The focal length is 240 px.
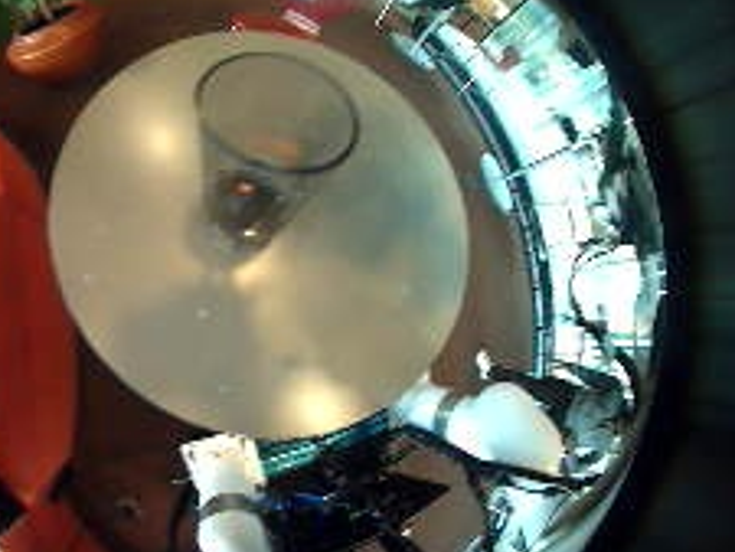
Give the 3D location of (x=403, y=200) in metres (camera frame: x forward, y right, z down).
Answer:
(0.558, 0.084, -0.157)

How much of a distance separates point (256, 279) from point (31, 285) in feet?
2.550

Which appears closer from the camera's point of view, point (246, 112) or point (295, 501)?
point (246, 112)

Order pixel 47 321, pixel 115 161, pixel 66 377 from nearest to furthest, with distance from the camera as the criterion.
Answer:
pixel 115 161 → pixel 47 321 → pixel 66 377

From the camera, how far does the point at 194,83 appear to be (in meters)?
0.322

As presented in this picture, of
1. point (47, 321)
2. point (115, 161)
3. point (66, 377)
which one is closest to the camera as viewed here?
point (115, 161)

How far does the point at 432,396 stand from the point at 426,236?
334mm

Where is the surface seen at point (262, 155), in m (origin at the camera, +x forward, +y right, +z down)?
(0.274, -0.115, -0.156)

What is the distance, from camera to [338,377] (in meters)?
0.415

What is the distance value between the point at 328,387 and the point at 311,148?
35.7cm

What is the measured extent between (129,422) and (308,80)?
1.252m

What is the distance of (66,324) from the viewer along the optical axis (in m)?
0.393

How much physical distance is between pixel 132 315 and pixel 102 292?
0.061 m

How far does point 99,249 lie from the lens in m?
0.201

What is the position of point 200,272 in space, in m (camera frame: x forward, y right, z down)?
(0.297, -0.233, -0.008)

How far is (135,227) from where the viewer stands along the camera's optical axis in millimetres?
240

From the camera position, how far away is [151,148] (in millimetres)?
265

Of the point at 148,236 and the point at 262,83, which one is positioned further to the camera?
the point at 148,236

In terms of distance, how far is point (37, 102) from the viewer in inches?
12.26

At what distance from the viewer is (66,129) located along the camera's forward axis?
47.6 centimetres

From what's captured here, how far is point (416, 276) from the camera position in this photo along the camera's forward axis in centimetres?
55.0

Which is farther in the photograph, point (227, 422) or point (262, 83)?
point (227, 422)

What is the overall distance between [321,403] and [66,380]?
37.03 inches
